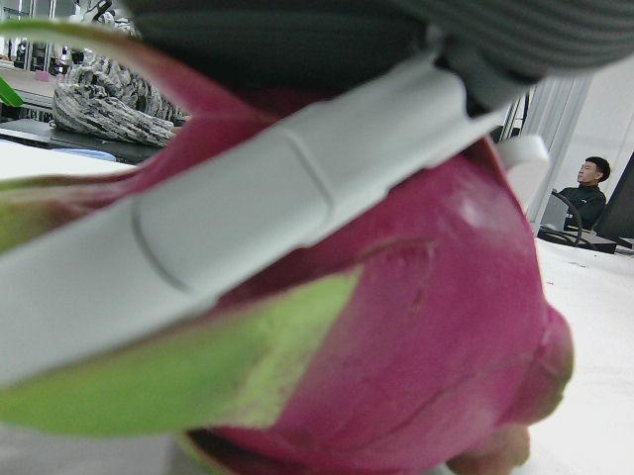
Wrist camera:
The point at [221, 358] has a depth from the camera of 6.7 centimeters.
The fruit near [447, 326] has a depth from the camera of 8.7 centimeters.
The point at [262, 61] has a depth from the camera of 8.8 centimeters.
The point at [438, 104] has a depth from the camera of 7.3 centimeters.
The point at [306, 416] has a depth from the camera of 9.1 centimeters.
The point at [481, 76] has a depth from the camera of 7.3 centimeters.
